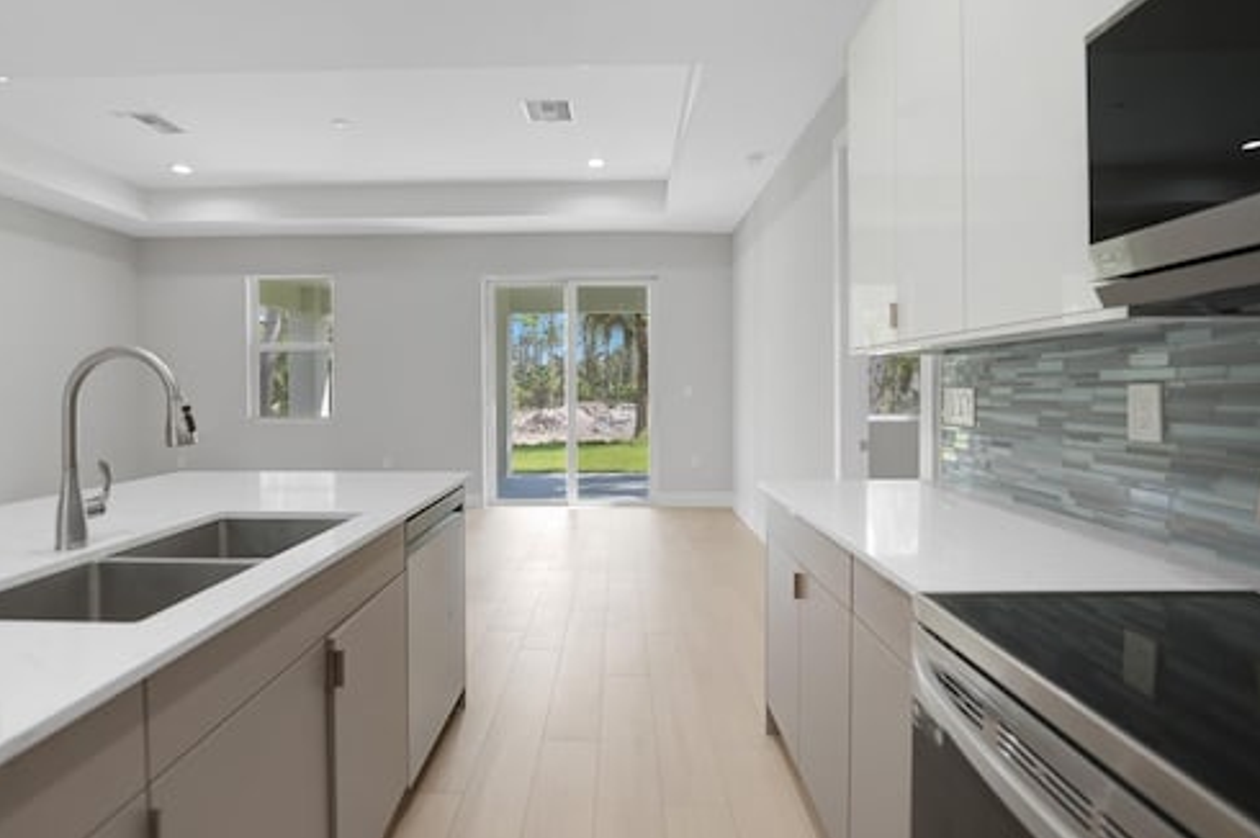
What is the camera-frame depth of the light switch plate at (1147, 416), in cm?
144.0
